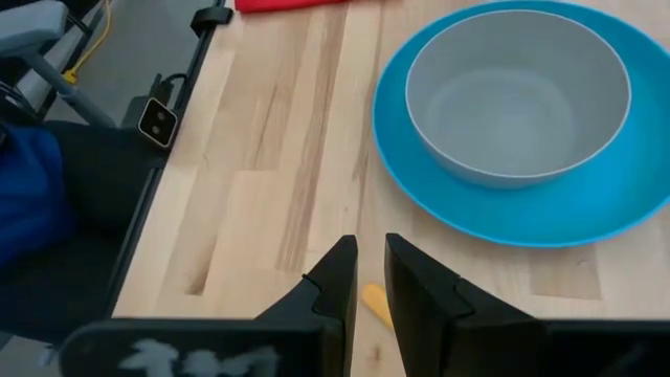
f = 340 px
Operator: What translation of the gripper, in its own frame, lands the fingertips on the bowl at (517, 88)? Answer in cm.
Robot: Using the gripper's own axes, the move from the fingertips to the bowl at (517, 88) is 16.0 cm to the right, 3.4 cm up and 23.7 cm forward.
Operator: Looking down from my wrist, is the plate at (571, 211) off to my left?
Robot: Nope
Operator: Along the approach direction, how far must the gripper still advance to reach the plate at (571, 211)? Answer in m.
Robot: Around 0.145 m forward.
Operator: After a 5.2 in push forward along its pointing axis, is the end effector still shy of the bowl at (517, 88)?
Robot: Yep
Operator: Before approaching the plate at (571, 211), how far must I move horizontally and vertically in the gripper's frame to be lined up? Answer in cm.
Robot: Move the gripper 17.3 cm to the right and 5.2 cm down.
